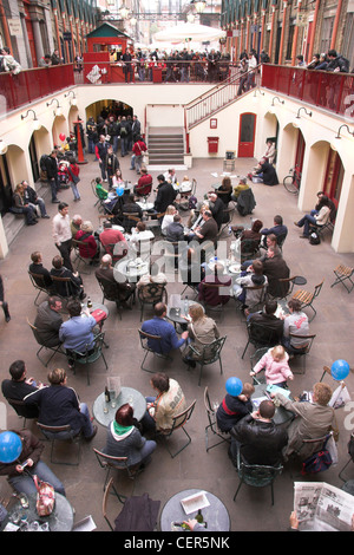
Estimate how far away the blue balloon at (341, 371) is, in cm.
524.6
